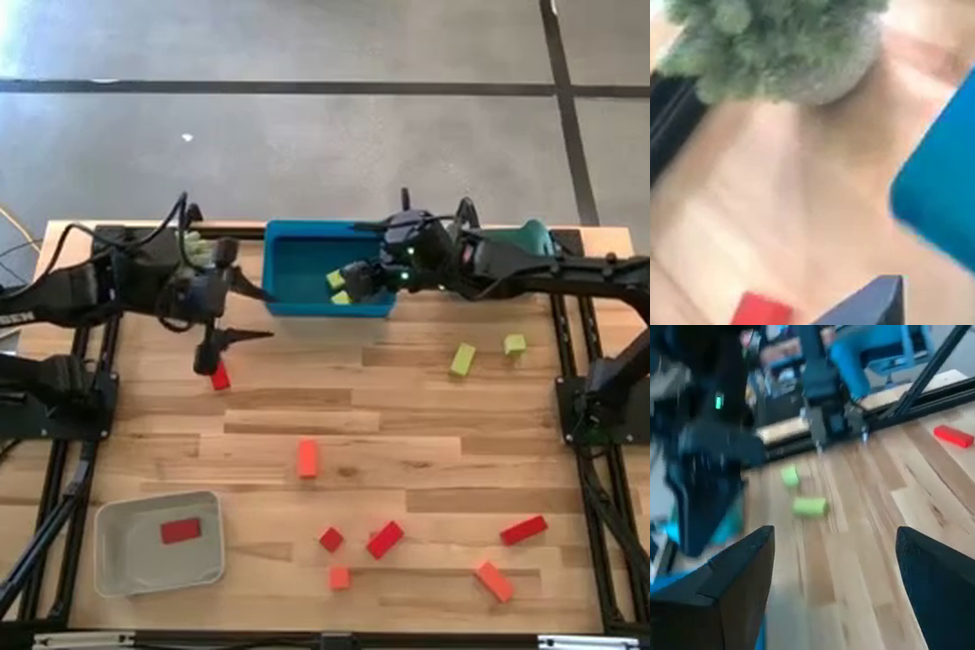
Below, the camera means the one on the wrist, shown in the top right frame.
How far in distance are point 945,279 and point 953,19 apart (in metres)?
0.175

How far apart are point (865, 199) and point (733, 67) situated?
10.8 centimetres

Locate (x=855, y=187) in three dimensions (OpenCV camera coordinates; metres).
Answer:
(0.028, 0.016, 0.409)

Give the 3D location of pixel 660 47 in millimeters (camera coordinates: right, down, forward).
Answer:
(-130, -103, 640)

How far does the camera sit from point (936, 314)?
33.0 cm

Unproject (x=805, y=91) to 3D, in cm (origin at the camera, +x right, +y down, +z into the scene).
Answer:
(-0.2, -4.5, 42.7)

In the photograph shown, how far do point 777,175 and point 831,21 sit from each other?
12.6cm

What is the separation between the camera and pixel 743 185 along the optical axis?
0.482 m

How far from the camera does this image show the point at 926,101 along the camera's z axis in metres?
0.400

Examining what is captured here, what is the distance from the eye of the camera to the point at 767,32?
14.90 inches

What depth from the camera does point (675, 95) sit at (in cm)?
57.6

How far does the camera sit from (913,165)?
0.299 m

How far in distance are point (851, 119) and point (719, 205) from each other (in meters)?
0.119

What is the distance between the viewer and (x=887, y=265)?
14.38 inches

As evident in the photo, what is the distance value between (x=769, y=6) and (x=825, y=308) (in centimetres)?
17.0

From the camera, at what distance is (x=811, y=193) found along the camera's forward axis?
1.420 feet

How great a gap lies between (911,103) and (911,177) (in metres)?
0.117

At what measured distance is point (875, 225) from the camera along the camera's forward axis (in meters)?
0.385
